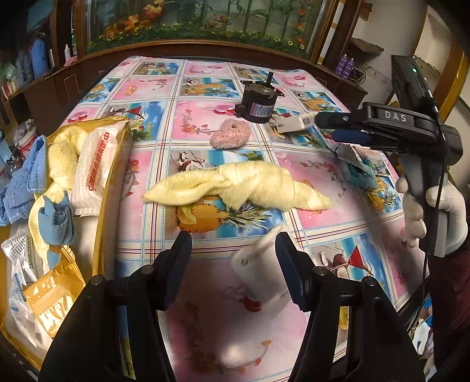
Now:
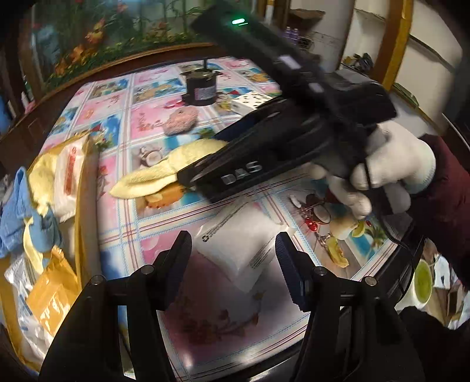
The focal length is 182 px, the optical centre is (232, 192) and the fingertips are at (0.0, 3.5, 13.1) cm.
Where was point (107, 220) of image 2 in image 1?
[130, 227]
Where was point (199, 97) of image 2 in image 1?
[254, 113]
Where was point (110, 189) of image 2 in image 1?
[140, 192]
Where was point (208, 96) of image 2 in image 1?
[263, 115]
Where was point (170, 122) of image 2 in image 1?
[222, 136]
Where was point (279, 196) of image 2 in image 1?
[312, 251]
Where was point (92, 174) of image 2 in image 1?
[123, 166]
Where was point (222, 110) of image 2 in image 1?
[274, 134]
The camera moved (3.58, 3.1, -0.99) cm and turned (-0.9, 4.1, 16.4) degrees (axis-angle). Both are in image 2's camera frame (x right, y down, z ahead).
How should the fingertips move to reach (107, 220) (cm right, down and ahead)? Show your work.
Same point in image 1: (130, 227)
Lens distortion: too large to triangulate
Estimated depth ≈ 15.9 cm
Right of the camera ≈ -13.5 cm
Down from the camera ≈ 3.0 cm
From the fingertips = (right, down, depth) − fingertips = (-13.5, 3.0, 15.9) − (0.0, 3.5, 13.1) = (-13.5, -0.5, 2.8) cm
Between the fingers? no
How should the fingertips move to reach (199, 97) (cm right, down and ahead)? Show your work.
Same point in image 1: (254, 113)
Lens distortion: too large to triangulate
Estimated depth ≈ 28.5 cm
Right of the camera ≈ -5.9 cm
Down from the camera ≈ -16.6 cm
From the fingertips = (right, down, depth) − fingertips = (-5.9, -16.6, 28.5) − (0.0, 3.5, 13.1) = (-5.9, -20.1, 15.4) cm
Between the fingers? no
